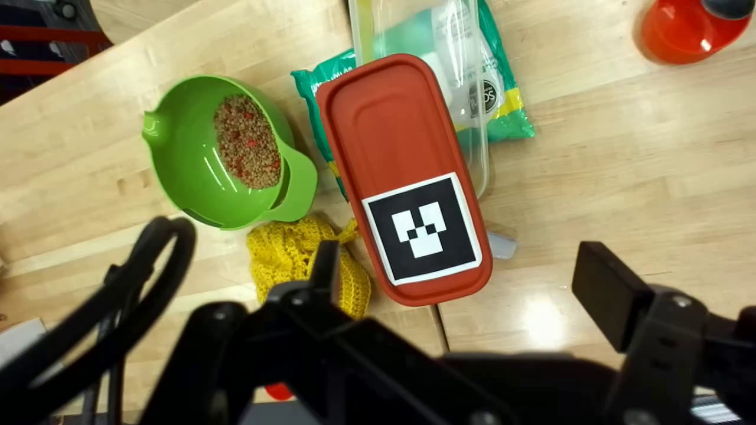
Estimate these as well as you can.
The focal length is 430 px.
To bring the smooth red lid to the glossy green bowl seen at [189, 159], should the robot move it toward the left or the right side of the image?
left

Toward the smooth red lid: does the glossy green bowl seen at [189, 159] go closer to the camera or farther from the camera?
closer

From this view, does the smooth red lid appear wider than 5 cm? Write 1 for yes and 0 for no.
1

